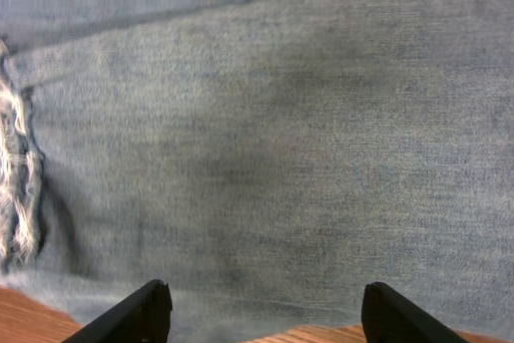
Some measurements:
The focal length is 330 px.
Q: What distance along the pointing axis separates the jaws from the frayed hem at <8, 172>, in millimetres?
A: The frayed hem at <8, 172> is 110 mm ahead.
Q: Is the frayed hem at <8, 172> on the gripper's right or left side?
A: Left, I think.
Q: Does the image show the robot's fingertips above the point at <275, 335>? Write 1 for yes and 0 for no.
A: 1.
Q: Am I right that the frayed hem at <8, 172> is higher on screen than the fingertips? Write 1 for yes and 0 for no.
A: 1.
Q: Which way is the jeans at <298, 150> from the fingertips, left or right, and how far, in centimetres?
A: Estimate: 1.8 cm to the right.
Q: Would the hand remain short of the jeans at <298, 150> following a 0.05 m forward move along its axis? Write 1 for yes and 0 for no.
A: 1
